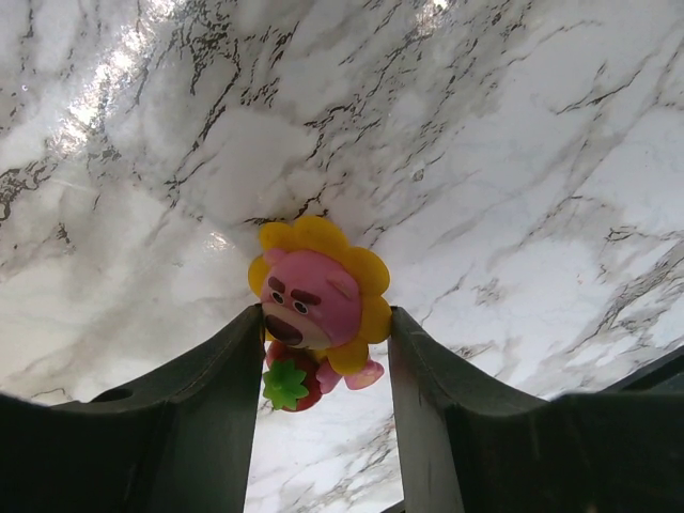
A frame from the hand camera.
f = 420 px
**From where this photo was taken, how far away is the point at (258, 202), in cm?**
~14.2 cm

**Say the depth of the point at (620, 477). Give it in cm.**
~3.0 cm

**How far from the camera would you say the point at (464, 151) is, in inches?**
~5.7 in

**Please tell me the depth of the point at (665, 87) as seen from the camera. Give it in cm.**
~14.2 cm

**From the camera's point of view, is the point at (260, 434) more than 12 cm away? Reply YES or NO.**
YES

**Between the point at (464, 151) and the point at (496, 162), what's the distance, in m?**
~0.014 m

